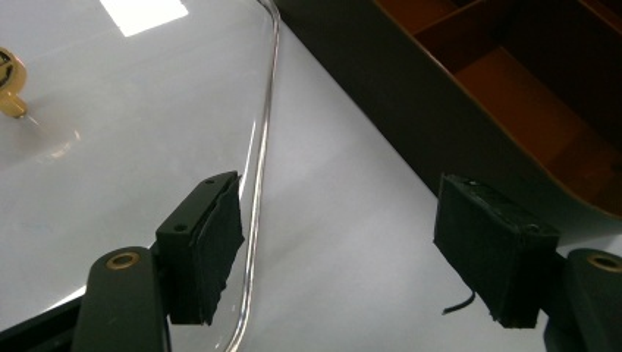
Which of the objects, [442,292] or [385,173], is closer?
[442,292]

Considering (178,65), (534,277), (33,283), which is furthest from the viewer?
(178,65)

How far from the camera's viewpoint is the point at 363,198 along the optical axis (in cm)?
17.1

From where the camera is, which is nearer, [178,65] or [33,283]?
[33,283]

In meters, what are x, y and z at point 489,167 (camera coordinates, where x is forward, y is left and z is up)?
(0.137, -0.077, 0.004)

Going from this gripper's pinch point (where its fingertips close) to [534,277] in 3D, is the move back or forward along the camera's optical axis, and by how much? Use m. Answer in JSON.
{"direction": "back", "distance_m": 0.050}

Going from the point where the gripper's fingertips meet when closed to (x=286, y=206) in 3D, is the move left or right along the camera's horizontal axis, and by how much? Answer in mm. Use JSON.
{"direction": "left", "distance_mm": 22}

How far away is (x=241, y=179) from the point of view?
16.6cm

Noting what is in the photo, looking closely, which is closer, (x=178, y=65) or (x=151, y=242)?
(x=151, y=242)

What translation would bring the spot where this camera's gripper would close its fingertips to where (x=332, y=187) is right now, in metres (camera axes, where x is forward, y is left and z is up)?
(0.058, -0.002, 0.002)

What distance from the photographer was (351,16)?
0.524 ft

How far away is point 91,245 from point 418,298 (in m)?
0.156

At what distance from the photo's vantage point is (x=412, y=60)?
0.142 m

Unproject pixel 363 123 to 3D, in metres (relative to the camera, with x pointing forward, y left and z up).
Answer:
(0.190, -0.031, 0.031)

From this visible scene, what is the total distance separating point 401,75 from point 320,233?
0.285 ft

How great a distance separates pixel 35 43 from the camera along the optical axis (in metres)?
0.182

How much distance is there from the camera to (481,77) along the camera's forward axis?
21.4 centimetres

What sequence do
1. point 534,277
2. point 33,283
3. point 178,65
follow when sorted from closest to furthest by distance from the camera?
point 534,277 → point 33,283 → point 178,65

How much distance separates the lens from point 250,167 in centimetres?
17.0

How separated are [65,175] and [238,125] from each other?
8.8 cm

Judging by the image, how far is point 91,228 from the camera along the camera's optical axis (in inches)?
5.80

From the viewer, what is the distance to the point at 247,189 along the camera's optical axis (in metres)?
0.165

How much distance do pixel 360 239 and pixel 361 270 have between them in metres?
0.015

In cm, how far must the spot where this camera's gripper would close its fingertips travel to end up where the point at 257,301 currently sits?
6.8

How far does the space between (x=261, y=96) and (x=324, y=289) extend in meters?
0.114

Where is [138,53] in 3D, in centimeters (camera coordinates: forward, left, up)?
(18.8, 10.3, 7.3)

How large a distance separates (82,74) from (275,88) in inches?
4.25
